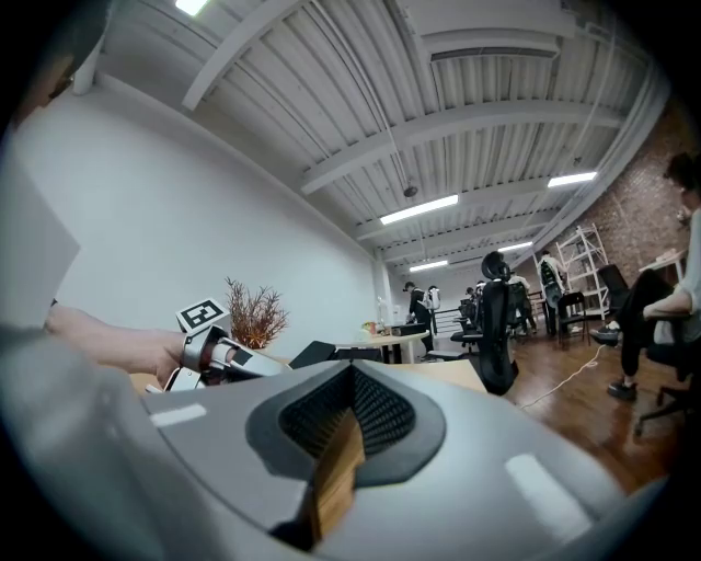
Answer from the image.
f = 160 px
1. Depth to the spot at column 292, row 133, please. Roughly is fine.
1.5 meters.
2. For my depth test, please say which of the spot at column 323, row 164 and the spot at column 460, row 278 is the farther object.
The spot at column 460, row 278.
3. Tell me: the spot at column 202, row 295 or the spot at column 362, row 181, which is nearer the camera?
The spot at column 202, row 295.
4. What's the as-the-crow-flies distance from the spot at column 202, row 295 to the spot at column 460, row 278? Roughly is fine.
6.0 meters.
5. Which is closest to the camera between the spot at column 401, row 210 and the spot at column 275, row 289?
The spot at column 275, row 289.
